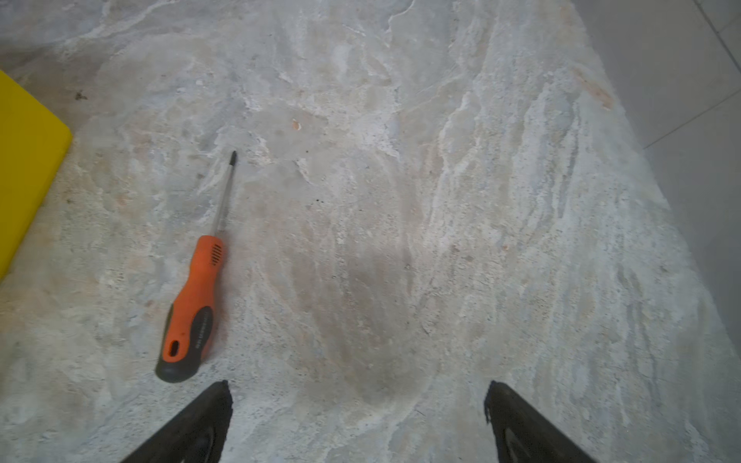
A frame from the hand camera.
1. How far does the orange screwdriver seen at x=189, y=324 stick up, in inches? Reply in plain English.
The orange screwdriver seen at x=189, y=324 stands 1.0 in high.
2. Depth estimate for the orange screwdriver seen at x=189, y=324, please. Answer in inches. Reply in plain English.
The camera is separated from the orange screwdriver seen at x=189, y=324 by 5.9 in.
